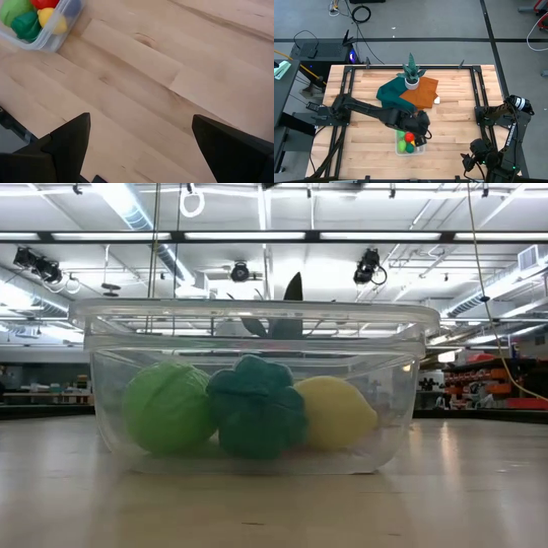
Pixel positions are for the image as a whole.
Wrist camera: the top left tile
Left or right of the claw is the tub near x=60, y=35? left
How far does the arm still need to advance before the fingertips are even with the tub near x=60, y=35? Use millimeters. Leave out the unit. 216
